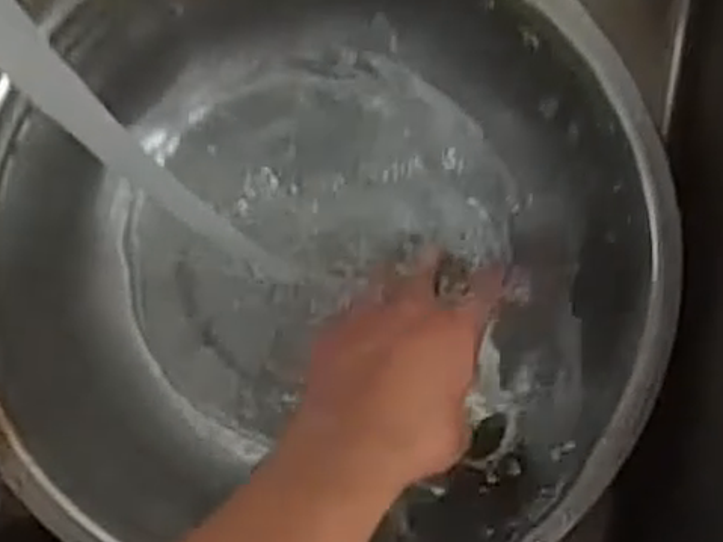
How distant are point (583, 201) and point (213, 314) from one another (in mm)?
226

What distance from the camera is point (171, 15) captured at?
0.54 m

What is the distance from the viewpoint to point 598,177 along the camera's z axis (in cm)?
52.4

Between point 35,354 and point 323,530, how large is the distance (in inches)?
8.83

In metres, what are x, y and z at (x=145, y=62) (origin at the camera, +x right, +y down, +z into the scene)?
(-0.108, -0.104, 0.559)

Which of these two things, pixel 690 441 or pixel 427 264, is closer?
pixel 690 441

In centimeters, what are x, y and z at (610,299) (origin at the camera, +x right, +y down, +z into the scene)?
(12.4, 1.4, 52.5)

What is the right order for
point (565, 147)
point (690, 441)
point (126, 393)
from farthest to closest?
point (126, 393), point (565, 147), point (690, 441)

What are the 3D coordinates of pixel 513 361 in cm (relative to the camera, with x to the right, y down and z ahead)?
(7.8, 4.6, 54.0)

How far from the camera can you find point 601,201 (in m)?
0.52

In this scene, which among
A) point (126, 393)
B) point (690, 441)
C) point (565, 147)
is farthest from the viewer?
point (126, 393)

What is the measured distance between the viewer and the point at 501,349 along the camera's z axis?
21.33 inches

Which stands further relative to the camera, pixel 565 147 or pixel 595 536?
pixel 595 536

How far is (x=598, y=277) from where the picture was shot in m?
0.53

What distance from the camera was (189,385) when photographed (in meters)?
0.64

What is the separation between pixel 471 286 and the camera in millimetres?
542

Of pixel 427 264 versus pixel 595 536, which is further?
pixel 595 536

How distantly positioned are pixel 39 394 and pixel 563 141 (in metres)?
0.30

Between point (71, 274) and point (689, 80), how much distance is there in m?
0.35

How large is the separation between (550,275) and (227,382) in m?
0.21

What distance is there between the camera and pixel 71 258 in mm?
573

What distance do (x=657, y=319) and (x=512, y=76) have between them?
0.455ft

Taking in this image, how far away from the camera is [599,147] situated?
0.52 meters
